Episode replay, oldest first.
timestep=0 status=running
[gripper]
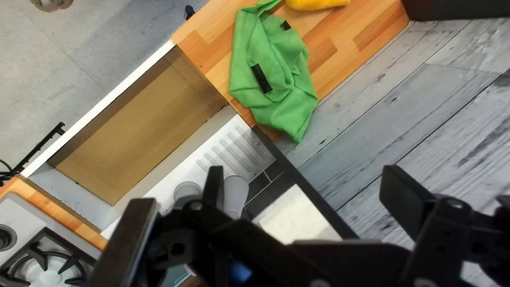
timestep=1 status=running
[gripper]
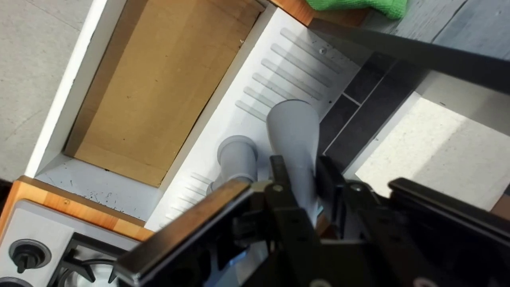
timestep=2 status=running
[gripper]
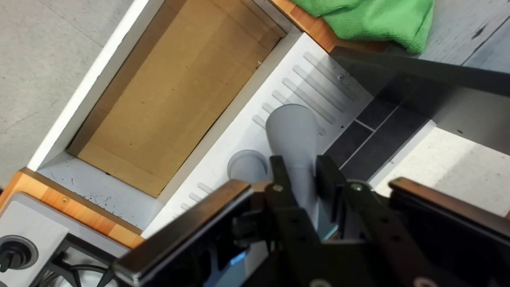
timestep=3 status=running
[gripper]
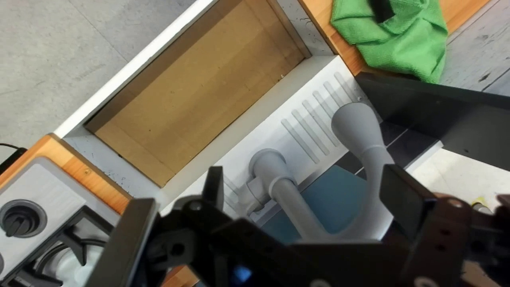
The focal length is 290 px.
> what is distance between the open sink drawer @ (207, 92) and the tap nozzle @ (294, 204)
24.1 centimeters.
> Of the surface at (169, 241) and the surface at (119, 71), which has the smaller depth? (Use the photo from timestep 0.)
The surface at (169, 241).
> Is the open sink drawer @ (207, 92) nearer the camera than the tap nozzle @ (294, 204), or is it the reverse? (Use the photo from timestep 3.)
The tap nozzle.
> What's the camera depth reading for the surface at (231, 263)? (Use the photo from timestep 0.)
9.9 centimeters.
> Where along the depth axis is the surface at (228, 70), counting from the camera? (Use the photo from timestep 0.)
46.7 centimeters.
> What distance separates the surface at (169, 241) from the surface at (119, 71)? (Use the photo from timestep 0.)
96.8 centimeters.
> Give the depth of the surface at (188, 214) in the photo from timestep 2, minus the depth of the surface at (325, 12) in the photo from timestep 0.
-35.0 centimeters.
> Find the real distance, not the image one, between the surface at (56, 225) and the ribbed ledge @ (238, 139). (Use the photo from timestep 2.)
23.6 centimeters.
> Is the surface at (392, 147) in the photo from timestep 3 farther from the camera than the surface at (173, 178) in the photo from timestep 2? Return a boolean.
False
